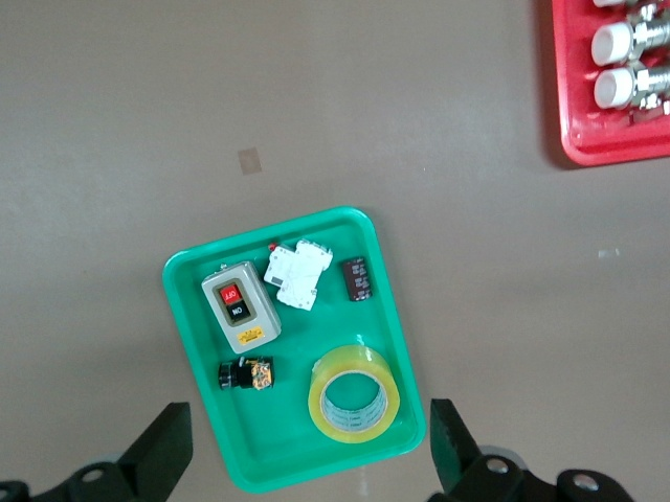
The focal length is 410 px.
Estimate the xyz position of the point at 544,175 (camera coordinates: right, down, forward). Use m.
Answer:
(0.259, -0.101, 0.506)

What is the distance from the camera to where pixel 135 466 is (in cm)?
11.3

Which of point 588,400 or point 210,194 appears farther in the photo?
point 588,400

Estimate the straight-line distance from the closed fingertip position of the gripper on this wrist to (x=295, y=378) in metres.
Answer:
0.388

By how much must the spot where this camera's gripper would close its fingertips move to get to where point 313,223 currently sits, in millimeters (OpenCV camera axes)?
(-19, -101, 323)

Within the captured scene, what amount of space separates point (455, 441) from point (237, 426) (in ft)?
1.578

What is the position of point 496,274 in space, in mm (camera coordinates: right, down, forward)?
(205, 25, 523)

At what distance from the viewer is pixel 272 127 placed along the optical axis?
0.489 meters

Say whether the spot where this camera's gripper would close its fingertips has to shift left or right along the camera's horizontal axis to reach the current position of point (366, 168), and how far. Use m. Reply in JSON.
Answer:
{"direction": "right", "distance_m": 0.045}

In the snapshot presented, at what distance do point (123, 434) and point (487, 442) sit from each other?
0.496 m

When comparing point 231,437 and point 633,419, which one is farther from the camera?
point 633,419

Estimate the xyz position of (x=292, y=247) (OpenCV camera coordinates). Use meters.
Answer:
(-0.057, -0.010, 0.506)

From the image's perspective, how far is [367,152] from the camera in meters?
0.496

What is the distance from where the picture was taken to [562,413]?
0.554 meters

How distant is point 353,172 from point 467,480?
1.411 feet

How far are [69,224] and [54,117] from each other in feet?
0.419

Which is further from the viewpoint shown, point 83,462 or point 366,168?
point 83,462

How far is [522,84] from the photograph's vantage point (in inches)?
19.25

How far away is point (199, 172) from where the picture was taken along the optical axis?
49.4cm

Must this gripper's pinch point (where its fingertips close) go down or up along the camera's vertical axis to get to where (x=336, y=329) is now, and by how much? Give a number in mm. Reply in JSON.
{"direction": "down", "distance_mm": 35}

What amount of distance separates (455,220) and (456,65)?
186 mm

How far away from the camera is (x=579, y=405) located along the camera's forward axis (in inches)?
21.75

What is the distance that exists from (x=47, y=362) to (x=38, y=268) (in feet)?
0.409

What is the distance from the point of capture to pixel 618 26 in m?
0.452

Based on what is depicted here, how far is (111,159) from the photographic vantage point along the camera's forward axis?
489mm
